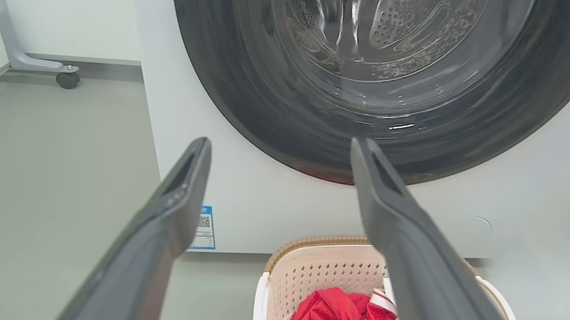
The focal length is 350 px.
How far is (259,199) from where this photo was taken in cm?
56.3

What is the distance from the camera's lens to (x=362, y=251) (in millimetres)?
525

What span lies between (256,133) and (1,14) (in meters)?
1.103

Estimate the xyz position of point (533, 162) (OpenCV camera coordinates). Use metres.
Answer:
(0.370, 0.004, 0.514)

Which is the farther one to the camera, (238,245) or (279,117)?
(238,245)

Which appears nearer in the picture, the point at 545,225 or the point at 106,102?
the point at 545,225

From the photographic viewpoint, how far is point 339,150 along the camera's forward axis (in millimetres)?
470

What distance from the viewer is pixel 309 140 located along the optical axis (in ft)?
1.517

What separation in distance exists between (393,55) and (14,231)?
78.9 centimetres

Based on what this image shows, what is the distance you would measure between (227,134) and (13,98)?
1015mm

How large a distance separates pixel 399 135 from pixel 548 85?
19.0 cm

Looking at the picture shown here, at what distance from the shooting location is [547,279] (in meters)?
0.696

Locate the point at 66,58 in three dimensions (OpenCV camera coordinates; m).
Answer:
(-0.779, -0.360, 1.181)

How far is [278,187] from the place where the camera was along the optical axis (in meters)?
0.546

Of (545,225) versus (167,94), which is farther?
(545,225)

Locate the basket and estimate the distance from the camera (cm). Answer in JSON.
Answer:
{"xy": [322, 274], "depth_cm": 55.3}

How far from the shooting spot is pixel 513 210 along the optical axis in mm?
579

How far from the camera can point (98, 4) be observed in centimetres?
105.8
